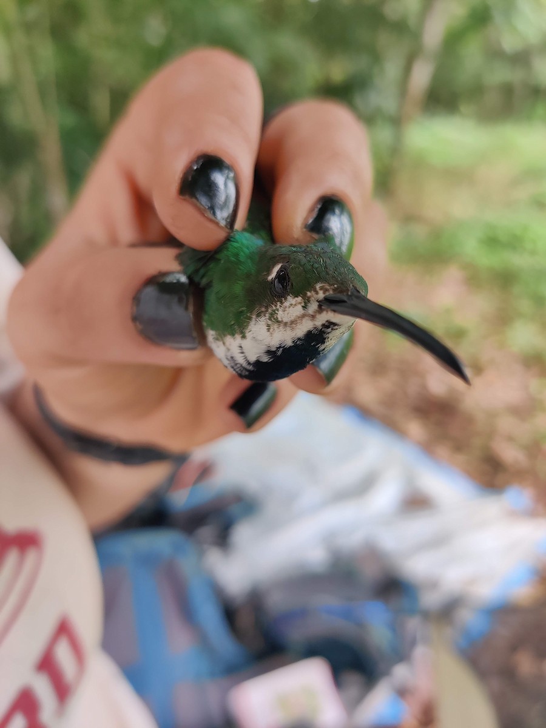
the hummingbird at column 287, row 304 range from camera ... 0.094 m.
